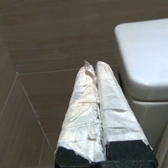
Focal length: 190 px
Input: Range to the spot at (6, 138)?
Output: 49.0 cm.
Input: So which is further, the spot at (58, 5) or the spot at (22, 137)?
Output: The spot at (22, 137).
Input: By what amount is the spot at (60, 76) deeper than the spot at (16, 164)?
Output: 11.1 cm.
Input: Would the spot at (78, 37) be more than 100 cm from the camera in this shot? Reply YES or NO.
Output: NO.
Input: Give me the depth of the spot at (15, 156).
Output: 53.5 cm.
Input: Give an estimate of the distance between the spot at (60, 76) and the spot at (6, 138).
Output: 26.1 cm.
